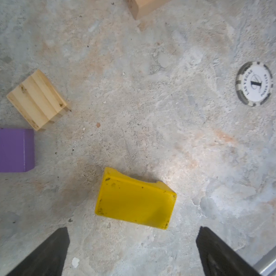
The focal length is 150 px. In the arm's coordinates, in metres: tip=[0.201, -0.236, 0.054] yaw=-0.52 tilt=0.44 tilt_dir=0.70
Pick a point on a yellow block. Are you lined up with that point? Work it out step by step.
Yellow block: pixel (135, 198)
Spot straight below the gripper: (127, 218)
Error right in the picture ≈ 0.006 m
Error up in the picture ≈ 0.014 m
Picture right, in the arm's axes = (cos(yaw), sin(yaw)) = (cos(-0.52), sin(-0.52)) = (0.868, -0.497)
Picture up, in the arm's axes = (-sin(yaw), cos(yaw)) = (0.497, 0.868)
Move = error right × picture right + error up × picture up = 0.006 × (0.868, -0.497) + 0.014 × (0.497, 0.868) = (0.012, 0.009) m
Goal = tip + move = (0.201, -0.236) + (0.012, 0.009) = (0.213, -0.227) m
Distance to move = √(0.012² + 0.009²) = 0.015 m
Lined up (within 0.02 m)? 0.015 < 0.02, so yes
